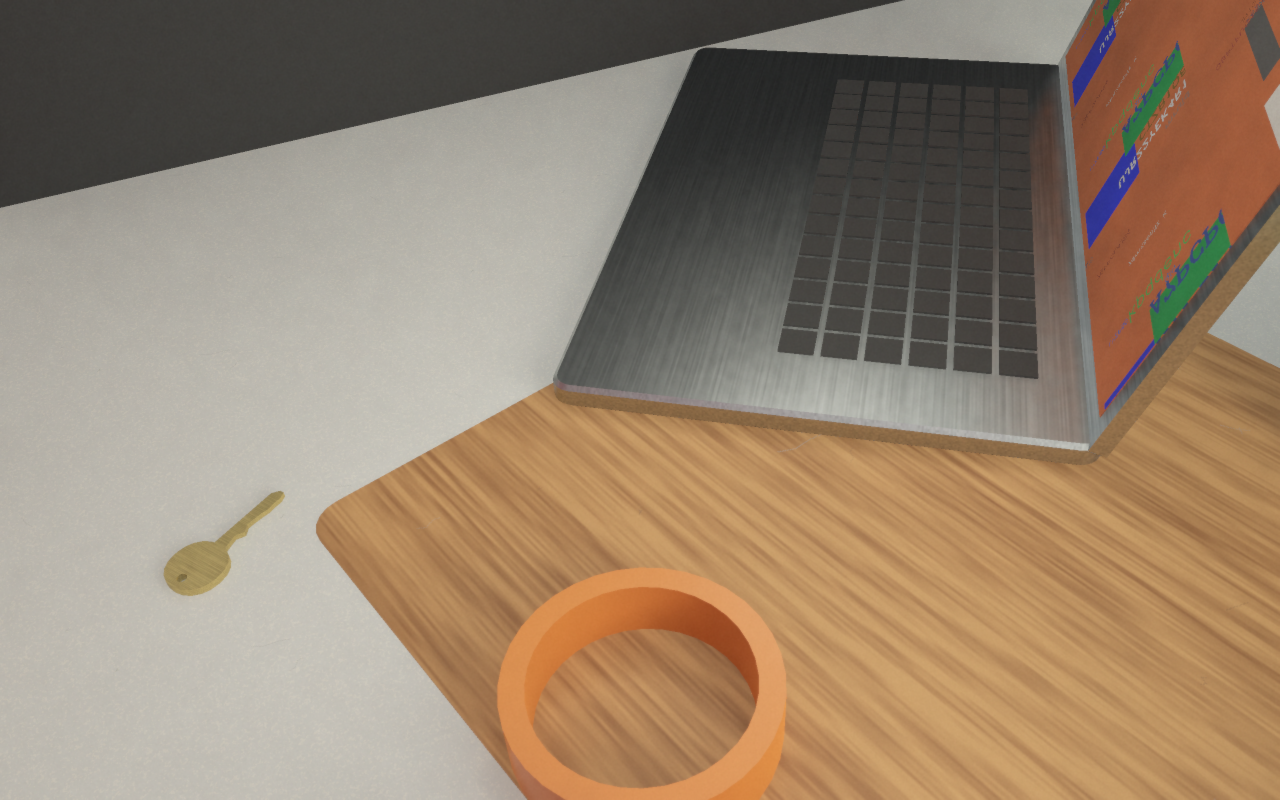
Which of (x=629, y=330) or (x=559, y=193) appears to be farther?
(x=559, y=193)

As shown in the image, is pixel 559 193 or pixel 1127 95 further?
pixel 559 193

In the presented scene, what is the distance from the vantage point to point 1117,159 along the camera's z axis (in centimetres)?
53.0

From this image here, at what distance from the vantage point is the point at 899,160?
617mm

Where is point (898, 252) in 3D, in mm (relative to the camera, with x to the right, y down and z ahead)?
(126, -72, 554)

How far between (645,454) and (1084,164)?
28.2 cm

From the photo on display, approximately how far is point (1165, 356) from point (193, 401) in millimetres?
411

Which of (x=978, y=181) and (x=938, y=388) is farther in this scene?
(x=978, y=181)

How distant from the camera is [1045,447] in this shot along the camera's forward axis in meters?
0.455

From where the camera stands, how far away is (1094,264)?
513 millimetres

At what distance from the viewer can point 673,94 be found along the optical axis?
71.7cm

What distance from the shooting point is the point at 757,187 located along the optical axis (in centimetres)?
60.7

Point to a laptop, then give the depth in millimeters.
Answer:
[944, 236], 562 millimeters

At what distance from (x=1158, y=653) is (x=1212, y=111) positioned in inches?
8.28

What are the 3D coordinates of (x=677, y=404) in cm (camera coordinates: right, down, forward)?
(1.6, 0.2, 48.5)

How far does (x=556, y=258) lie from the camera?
58.9 centimetres

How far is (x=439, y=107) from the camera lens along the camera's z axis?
2.367ft

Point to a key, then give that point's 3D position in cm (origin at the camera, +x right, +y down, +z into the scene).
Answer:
(212, 556), at (-16.7, 6.1, 44.4)

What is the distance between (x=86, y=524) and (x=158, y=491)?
0.030 metres
